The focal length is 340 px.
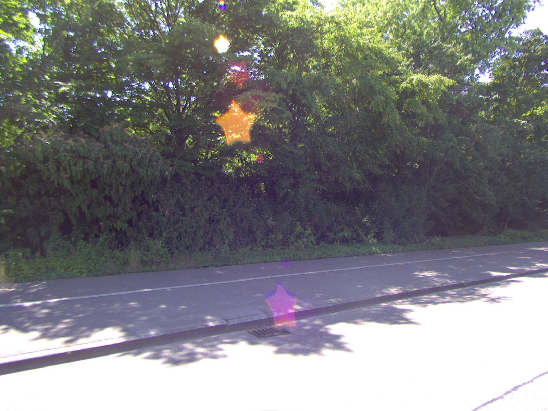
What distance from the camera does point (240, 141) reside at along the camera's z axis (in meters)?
11.1

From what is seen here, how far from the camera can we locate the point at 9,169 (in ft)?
25.8

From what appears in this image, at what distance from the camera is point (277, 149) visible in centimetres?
1164

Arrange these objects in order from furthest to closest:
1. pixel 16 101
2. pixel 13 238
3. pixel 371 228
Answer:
pixel 371 228 > pixel 13 238 > pixel 16 101

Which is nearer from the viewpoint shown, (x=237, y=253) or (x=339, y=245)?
(x=237, y=253)

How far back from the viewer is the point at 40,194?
9725 millimetres

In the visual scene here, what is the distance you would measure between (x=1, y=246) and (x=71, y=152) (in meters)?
3.02

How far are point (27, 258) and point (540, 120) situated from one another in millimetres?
30129

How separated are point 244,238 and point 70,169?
18.6 ft

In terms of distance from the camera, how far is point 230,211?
1185cm

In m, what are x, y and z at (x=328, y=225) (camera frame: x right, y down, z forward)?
(2.20, 0.77, 13.54)

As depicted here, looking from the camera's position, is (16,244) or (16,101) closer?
(16,101)

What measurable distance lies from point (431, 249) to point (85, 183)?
39.6 feet

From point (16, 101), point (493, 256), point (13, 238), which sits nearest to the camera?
point (16, 101)

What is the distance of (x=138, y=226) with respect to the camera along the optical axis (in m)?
10.2

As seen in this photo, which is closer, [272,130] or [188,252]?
[188,252]

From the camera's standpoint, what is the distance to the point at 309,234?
11370 mm

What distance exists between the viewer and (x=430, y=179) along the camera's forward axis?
671 inches

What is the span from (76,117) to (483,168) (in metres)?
20.2

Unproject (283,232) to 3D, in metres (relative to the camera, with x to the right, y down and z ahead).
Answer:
(0.32, 0.91, 11.74)

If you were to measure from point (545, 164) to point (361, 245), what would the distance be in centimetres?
1539

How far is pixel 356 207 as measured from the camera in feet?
47.7

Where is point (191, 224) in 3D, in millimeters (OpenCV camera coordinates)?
(-2608, 574, 10694)
